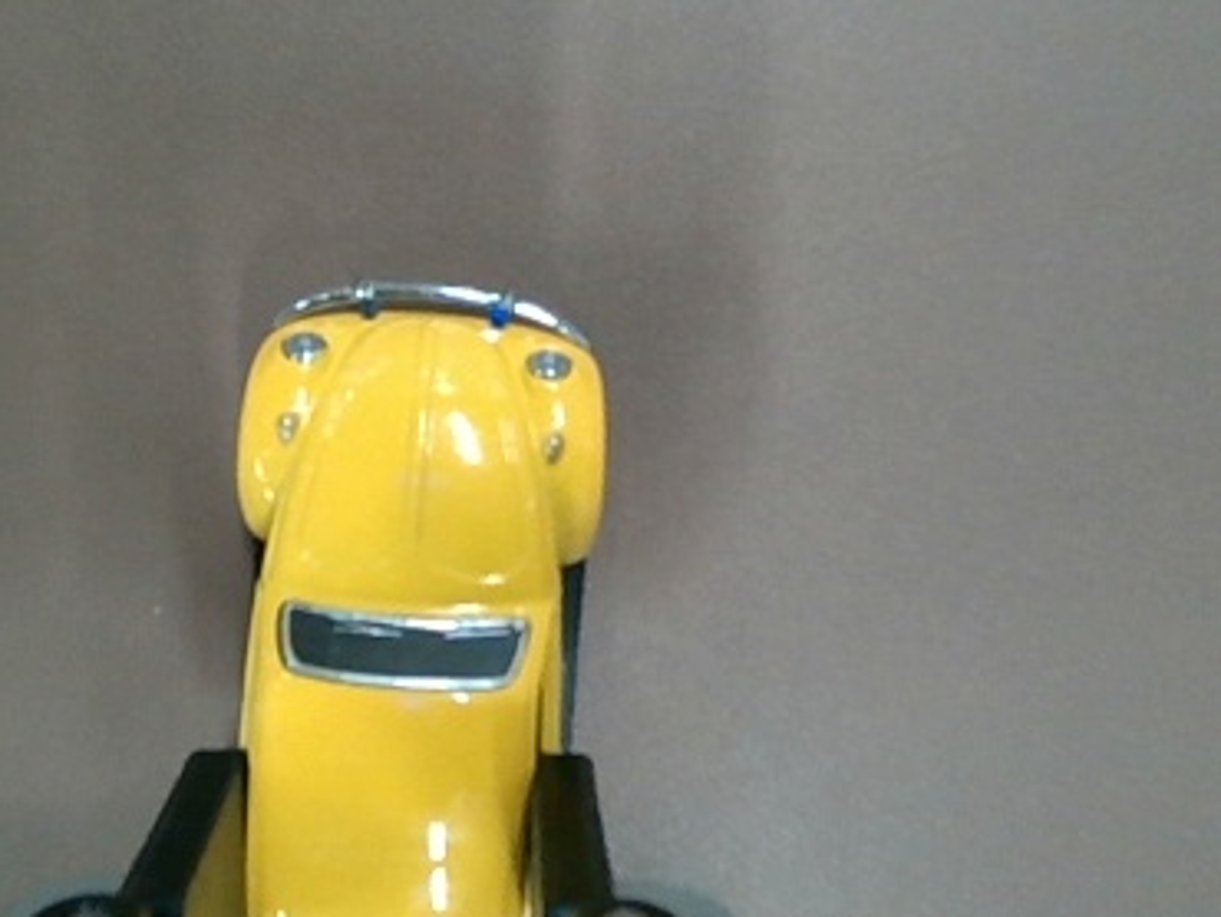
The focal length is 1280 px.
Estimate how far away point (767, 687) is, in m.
0.182
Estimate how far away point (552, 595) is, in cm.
15.8
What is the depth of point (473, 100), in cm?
17.2
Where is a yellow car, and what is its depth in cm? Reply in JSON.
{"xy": [424, 417], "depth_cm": 15.7}
